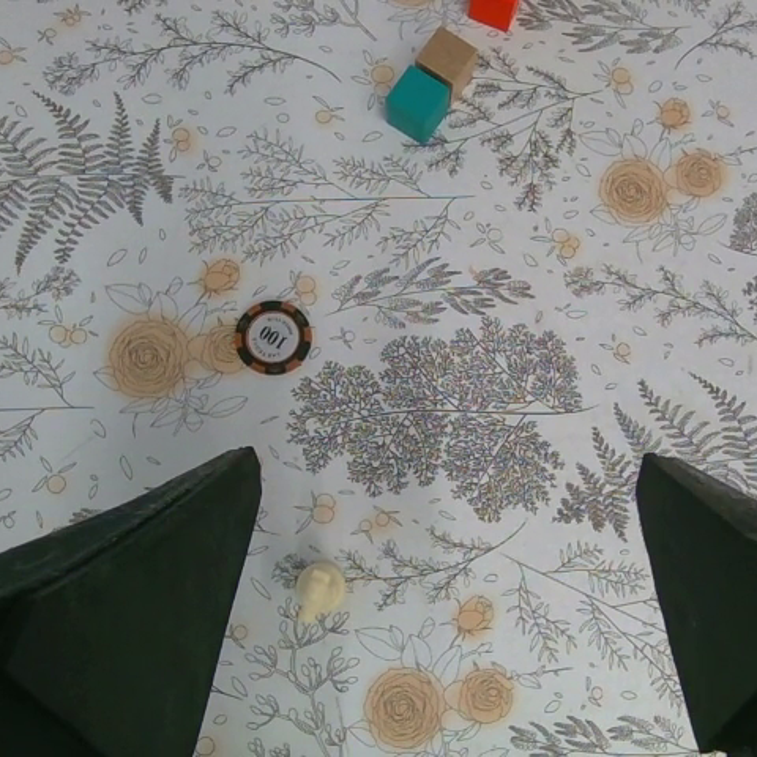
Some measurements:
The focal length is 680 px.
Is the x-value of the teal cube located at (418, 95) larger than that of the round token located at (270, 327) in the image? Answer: yes
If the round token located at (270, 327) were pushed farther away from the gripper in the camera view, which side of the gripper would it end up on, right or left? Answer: left
